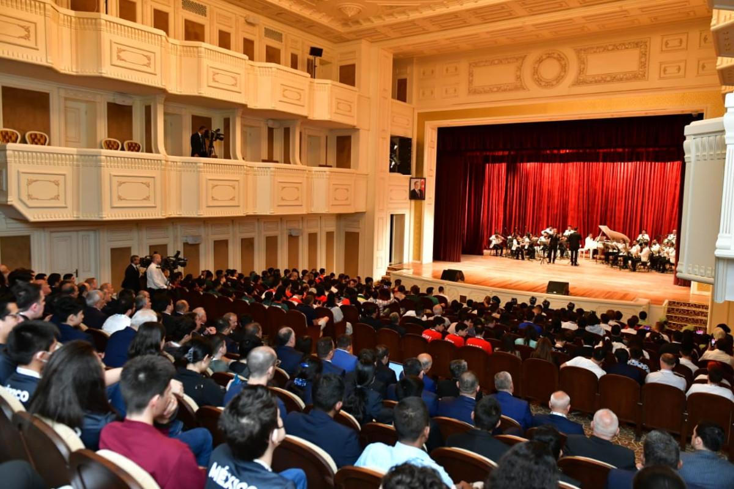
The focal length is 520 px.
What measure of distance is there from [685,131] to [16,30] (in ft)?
34.6

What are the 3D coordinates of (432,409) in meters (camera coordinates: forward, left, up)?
(4.33, -0.55, -1.37)

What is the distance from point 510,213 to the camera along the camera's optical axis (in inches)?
902

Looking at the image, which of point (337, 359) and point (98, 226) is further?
point (98, 226)

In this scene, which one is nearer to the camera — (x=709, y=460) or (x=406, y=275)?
(x=709, y=460)

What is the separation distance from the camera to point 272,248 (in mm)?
16109

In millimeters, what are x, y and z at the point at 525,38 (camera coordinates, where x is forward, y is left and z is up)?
(15641, -4747, 6179)

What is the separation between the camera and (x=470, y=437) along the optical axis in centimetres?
331

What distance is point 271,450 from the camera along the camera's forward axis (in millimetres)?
2180

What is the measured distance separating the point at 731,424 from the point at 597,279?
11.6 meters

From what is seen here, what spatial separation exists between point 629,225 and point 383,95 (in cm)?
1133

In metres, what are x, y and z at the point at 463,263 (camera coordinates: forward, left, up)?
(19.77, -3.68, -0.71)

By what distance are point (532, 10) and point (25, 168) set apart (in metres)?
12.7

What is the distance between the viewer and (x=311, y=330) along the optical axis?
7.52 metres

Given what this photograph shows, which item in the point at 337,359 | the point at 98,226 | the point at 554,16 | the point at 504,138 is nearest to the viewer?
the point at 337,359

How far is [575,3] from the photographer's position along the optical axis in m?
13.6

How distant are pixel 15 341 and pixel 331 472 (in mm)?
1897

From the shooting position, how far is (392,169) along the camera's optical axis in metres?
18.2

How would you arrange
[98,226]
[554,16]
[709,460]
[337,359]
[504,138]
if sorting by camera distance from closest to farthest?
1. [709,460]
2. [337,359]
3. [98,226]
4. [554,16]
5. [504,138]

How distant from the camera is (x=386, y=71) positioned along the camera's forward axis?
56.7 feet

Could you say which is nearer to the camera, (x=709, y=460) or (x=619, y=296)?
(x=709, y=460)

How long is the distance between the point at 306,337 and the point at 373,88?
516 inches

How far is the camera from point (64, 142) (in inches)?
449
